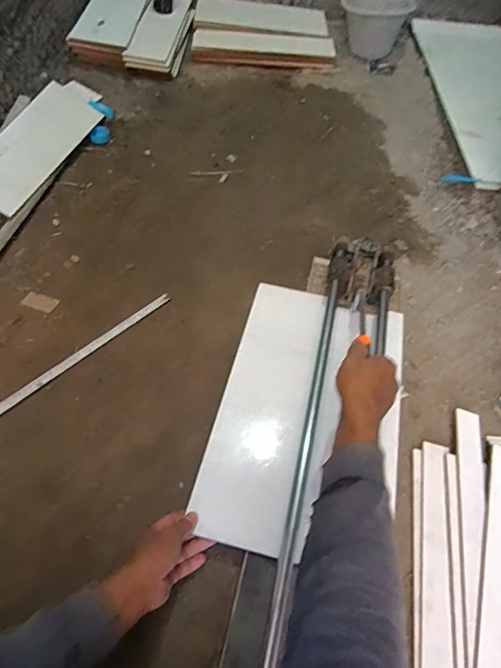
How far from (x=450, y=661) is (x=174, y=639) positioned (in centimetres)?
36.4

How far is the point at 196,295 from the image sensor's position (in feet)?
3.064

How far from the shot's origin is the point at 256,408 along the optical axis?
0.746 metres

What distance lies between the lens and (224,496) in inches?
25.94

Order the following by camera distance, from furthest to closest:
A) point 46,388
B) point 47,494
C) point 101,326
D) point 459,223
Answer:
point 459,223 > point 101,326 > point 46,388 > point 47,494

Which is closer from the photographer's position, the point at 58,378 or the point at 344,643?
the point at 344,643

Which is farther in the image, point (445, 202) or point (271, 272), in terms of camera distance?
point (445, 202)

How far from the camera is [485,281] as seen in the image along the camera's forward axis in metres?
1.009

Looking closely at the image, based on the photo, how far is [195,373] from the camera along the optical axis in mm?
825

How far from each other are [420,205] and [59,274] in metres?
0.950

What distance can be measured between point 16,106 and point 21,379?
83.6 cm

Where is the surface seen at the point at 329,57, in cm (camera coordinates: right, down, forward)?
(30.2, -105.9, 163.2)

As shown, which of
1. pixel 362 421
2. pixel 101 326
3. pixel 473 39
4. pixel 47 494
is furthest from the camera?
pixel 473 39

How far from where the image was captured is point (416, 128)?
4.590ft

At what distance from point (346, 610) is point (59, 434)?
22.43 inches

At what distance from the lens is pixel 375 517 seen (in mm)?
384

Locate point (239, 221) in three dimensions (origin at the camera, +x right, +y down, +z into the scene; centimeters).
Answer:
(-2.7, -29.1, 110.3)

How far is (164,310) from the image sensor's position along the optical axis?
2.947 feet

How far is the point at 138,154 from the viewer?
1243mm

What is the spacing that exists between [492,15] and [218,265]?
1852 millimetres

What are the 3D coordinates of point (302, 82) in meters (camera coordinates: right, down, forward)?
(0.190, -0.911, 1.545)

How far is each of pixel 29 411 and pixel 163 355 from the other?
253 mm
